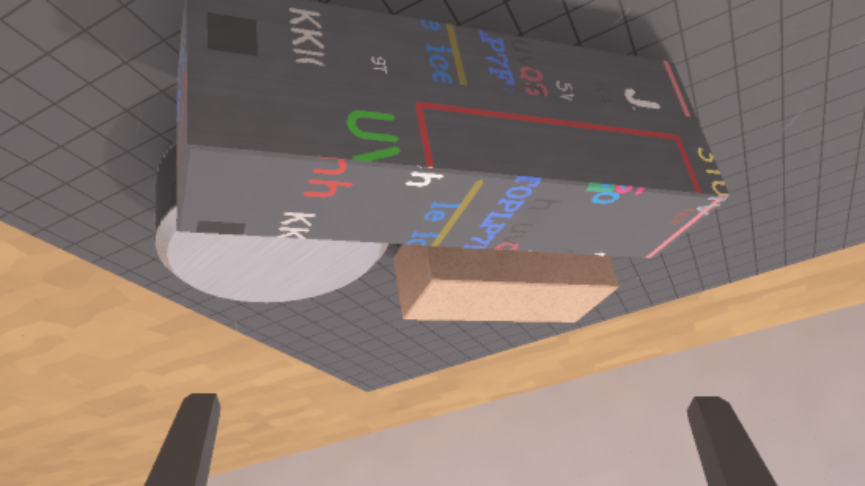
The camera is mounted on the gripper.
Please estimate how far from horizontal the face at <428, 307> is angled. about 0 deg
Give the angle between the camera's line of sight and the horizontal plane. about 30 deg
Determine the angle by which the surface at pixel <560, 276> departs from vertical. about 1 deg
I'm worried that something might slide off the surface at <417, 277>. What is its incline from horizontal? about 90 deg
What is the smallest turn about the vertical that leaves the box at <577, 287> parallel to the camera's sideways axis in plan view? about 21 deg
